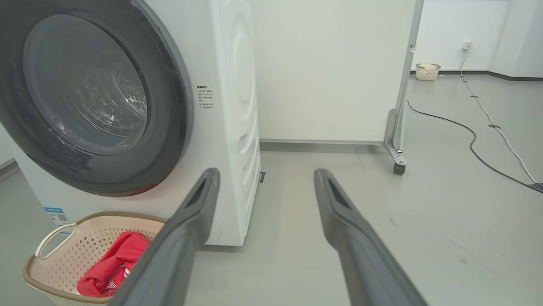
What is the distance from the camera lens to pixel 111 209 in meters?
0.60

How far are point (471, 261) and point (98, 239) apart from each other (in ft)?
3.25

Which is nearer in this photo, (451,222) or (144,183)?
(144,183)

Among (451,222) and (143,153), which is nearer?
(143,153)

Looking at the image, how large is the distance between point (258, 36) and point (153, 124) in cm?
68.9

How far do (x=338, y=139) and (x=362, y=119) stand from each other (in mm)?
134

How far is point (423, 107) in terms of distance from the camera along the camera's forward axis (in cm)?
180.5

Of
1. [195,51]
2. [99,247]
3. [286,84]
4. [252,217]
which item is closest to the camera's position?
[195,51]

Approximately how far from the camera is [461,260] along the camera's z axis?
62.6 centimetres

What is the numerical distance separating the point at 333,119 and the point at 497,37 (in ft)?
8.55

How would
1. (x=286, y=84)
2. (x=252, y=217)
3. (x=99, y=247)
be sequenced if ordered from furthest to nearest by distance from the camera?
1. (x=286, y=84)
2. (x=252, y=217)
3. (x=99, y=247)

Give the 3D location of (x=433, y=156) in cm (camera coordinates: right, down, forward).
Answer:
(73.6, 1.7, 114.7)

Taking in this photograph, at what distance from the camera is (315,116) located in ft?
3.70

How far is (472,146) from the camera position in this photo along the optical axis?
1217 mm

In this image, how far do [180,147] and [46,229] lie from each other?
2.426 ft

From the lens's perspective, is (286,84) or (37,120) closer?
(37,120)

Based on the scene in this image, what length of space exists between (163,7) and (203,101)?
168 millimetres

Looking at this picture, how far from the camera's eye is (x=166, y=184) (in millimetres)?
578

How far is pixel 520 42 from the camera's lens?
2214mm

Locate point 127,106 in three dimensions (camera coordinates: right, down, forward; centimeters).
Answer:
(-31.7, -10.2, 52.4)

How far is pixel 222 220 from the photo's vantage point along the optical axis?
61.6cm

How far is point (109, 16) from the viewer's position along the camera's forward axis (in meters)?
0.41

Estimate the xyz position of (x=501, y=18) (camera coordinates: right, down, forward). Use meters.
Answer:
(2.220, -1.301, 2.463)
